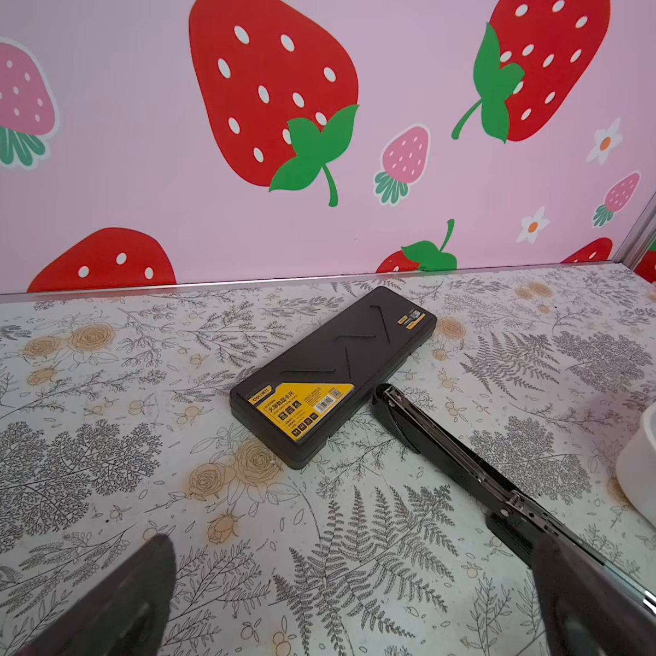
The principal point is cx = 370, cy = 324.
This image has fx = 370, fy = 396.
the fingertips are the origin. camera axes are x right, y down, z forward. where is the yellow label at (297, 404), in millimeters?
(-52, -1, 230)
